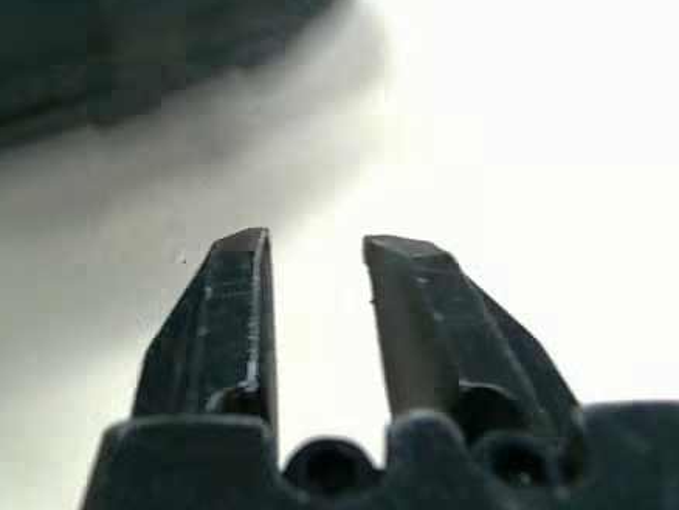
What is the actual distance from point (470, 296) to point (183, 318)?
0.035m

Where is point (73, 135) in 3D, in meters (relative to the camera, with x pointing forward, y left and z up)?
(0.140, 0.063, 0.029)

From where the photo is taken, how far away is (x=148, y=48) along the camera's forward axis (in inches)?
5.32

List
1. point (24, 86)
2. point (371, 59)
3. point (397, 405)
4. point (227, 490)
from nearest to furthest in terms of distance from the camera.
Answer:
point (227, 490), point (397, 405), point (24, 86), point (371, 59)

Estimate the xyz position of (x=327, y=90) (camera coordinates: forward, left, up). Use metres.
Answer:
(0.164, 0.003, 0.044)

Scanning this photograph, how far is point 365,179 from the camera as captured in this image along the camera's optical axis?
16.1 cm

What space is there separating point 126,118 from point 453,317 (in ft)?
0.347

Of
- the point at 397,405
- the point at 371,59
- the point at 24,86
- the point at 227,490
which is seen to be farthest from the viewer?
the point at 371,59

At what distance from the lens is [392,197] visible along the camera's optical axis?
0.162 metres

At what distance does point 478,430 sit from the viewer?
67 mm

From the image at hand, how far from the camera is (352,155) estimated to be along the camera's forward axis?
0.532ft

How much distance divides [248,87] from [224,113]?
0.034 feet

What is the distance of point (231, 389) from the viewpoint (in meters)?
0.063

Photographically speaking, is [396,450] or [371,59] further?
[371,59]

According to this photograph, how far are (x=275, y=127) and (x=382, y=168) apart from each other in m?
0.030

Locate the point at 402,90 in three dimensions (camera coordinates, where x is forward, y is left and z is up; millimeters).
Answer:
(173, -17, 46)

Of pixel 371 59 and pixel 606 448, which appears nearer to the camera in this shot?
pixel 606 448

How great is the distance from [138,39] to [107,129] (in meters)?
0.024

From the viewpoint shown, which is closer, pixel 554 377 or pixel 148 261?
pixel 554 377

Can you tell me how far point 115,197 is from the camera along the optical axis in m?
0.140

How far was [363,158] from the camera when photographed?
163mm

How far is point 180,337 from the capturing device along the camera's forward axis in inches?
2.71
